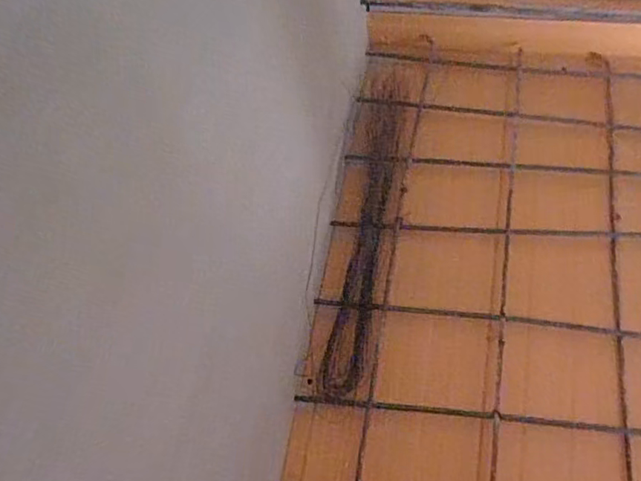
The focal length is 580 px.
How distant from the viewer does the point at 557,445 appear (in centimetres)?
62.0

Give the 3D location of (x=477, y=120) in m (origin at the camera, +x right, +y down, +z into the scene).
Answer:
(0.227, -0.173, 0.812)

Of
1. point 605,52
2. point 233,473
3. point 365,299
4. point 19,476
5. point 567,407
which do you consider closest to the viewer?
point 19,476

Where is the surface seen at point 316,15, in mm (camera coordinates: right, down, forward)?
(-4, -252, 647)

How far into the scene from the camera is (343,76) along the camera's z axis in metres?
0.763

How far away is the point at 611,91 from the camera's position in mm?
807

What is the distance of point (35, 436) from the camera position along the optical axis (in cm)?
26.2

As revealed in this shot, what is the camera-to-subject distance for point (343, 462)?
2.101 feet

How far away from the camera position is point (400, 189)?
0.771 meters

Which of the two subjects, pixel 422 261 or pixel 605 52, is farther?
pixel 605 52

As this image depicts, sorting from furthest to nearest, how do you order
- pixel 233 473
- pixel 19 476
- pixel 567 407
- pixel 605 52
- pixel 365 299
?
pixel 605 52 > pixel 365 299 > pixel 567 407 > pixel 233 473 > pixel 19 476

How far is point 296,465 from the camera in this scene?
2.177ft

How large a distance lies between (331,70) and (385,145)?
0.138 meters

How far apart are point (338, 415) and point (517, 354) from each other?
0.717 ft

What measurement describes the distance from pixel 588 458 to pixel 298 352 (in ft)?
1.119

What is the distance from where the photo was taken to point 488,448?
0.625 metres

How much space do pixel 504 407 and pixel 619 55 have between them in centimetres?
56.0

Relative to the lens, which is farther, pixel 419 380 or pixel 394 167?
pixel 394 167

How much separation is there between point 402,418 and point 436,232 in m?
0.239

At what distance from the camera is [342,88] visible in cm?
75.5

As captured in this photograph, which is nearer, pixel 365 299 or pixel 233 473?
pixel 233 473

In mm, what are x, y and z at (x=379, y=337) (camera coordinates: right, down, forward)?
(72, 117, 692)

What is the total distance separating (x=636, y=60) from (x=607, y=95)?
0.262 ft
